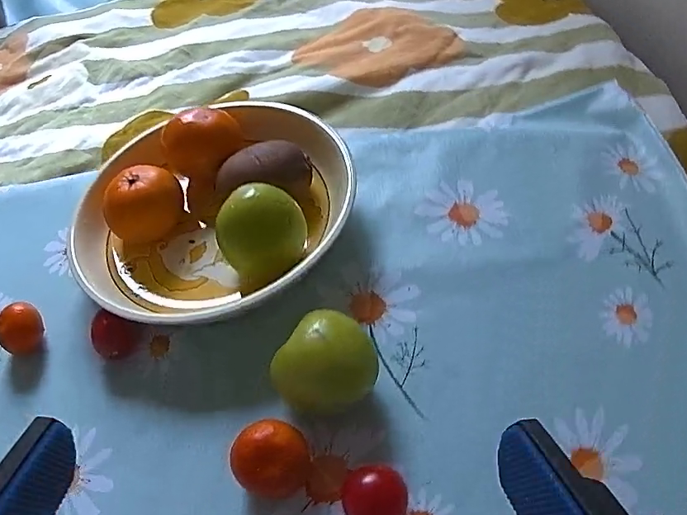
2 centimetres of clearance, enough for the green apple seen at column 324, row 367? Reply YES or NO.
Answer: NO
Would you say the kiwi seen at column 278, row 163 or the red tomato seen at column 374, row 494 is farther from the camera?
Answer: kiwi
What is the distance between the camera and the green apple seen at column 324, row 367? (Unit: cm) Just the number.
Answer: 23.0
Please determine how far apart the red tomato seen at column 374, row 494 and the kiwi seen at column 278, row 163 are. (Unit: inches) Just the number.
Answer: 8.3
